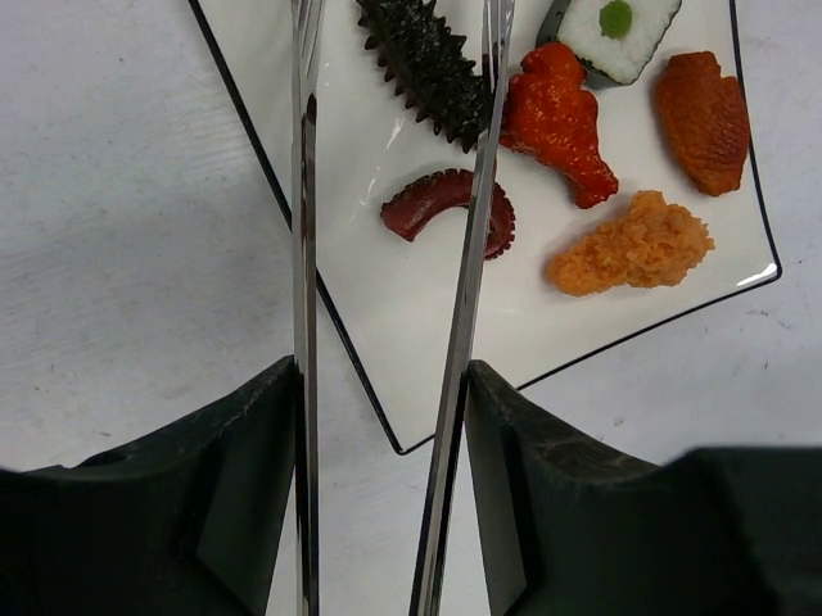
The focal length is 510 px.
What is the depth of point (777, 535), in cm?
3.0
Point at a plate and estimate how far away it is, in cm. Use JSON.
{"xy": [387, 289], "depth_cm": 22.8}
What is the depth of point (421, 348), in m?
0.239
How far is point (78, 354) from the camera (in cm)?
21.7
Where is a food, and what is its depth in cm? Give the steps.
Pixel: (646, 249)
Endpoints: (584, 295), (690, 213)
Apparent span = √((690 − 584)² + (295 − 213)²) = 134 px
Real span ≈ 5.7 cm
Distance from the camera = focal length × real span / apparent span = 510 × 5.7 / 134 = 21.7 cm
